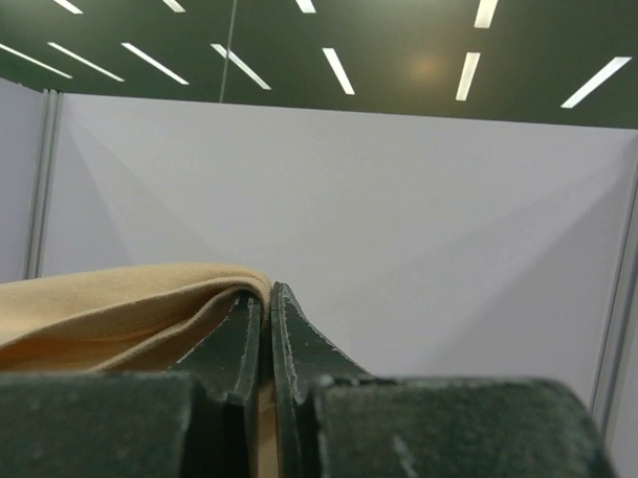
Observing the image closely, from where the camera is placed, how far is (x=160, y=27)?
238.6 centimetres

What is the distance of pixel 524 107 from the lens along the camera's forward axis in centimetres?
258.1

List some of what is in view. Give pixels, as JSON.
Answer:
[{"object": "cloth", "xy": [40, 317]}]

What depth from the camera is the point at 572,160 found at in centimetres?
80.6

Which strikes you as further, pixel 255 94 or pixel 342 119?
pixel 255 94

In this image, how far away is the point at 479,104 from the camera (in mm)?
2590

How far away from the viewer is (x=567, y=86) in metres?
2.528

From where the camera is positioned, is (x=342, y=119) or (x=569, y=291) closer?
(x=569, y=291)

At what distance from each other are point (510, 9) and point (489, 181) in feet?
6.715

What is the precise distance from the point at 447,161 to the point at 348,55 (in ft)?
6.270

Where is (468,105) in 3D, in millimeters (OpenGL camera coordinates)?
(821, 742, -2595)

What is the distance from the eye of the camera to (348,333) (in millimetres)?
886

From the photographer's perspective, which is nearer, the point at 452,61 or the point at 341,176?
the point at 341,176

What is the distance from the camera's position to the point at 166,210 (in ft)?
3.188

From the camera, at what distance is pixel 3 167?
929 millimetres

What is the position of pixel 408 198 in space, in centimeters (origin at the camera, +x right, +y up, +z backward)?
(16.4, 7.6, -86.5)

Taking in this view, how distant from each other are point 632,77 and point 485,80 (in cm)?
70.7

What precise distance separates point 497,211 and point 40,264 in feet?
3.366
